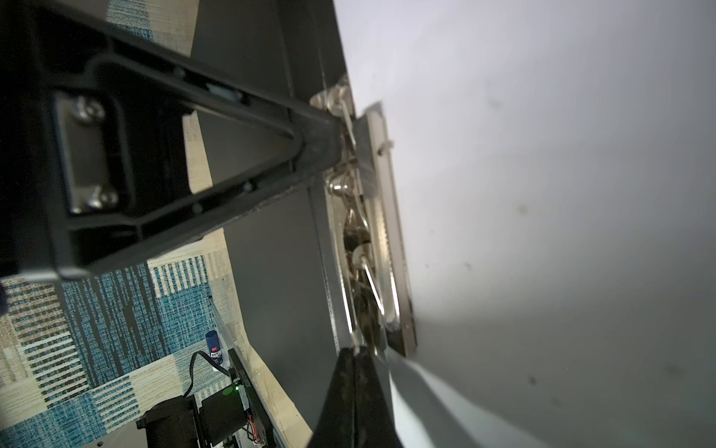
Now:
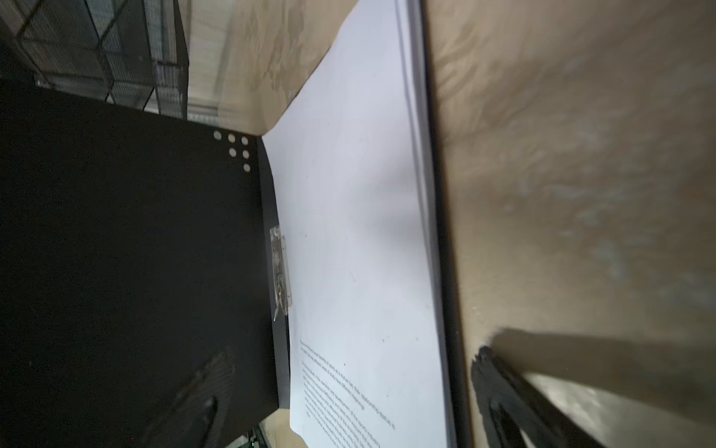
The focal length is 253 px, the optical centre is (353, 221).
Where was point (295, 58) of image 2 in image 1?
out of view
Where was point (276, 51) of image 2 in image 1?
out of view
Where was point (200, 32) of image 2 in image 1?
out of view
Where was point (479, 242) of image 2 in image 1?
moved
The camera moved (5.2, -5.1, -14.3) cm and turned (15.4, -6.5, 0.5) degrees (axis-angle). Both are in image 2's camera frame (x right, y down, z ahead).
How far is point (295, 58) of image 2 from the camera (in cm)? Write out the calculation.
In image 1: out of view, so can't triangulate
Estimated depth ~ 23.0 cm
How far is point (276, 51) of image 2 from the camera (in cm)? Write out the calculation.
In image 1: out of view, so can't triangulate
Estimated depth ~ 27.2 cm
